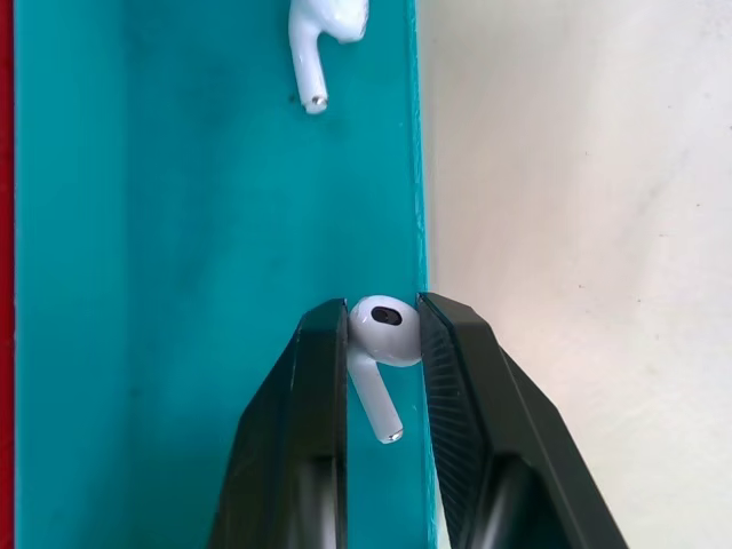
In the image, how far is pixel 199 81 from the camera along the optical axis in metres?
0.12

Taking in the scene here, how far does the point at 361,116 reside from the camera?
117mm

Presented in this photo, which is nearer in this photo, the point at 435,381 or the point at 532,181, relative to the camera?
the point at 435,381

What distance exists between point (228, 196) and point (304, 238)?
0.076 feet

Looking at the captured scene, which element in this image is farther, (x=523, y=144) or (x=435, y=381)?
(x=523, y=144)

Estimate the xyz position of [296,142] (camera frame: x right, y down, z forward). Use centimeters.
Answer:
(-1.6, -3.4, 11.8)

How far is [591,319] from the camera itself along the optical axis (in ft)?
0.39

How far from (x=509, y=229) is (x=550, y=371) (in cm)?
3.9

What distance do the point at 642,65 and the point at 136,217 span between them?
139 millimetres

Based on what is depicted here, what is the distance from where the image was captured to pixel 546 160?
0.12 meters

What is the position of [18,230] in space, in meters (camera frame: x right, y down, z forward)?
(-0.059, -0.008, 0.077)

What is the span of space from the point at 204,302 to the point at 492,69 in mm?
98

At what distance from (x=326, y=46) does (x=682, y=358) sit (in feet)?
0.40

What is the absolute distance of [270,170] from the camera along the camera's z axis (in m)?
0.12

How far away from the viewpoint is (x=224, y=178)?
4.68 inches

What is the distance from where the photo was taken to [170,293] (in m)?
0.12

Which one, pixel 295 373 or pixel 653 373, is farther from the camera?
pixel 653 373

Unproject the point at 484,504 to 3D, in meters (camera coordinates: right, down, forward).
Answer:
(0.017, 0.031, 0.061)

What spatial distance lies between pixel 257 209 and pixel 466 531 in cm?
8.7

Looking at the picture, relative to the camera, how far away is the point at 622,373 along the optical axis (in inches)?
4.62

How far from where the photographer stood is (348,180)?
4.61 inches
